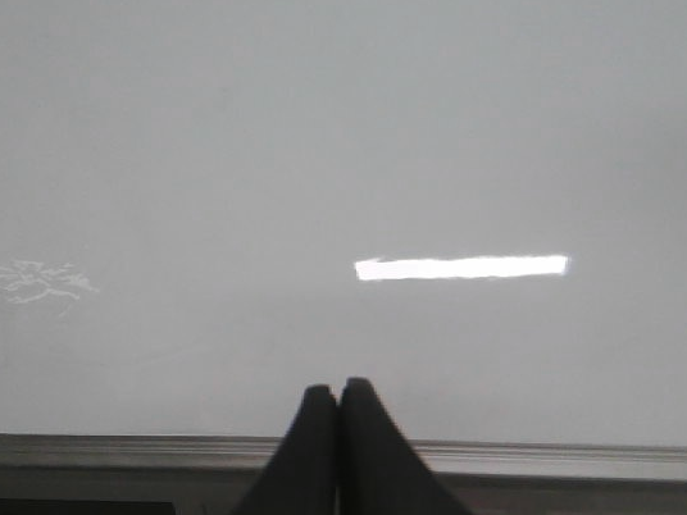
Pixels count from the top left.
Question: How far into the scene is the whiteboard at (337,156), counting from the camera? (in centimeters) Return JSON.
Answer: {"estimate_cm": 36.0}

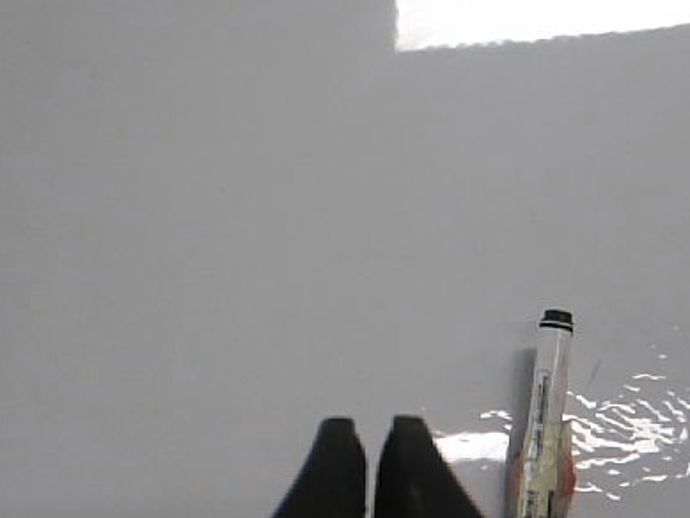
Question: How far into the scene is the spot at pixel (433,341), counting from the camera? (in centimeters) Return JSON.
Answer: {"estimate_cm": 42.1}

